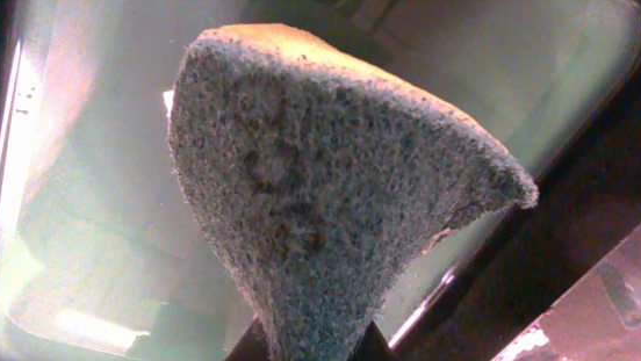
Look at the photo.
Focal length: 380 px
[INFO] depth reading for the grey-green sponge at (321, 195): 0.066 m.
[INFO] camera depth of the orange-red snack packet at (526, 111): Orange-red snack packet not found.
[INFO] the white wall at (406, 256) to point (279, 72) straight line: No white wall visible.
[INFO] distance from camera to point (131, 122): 0.122 m.
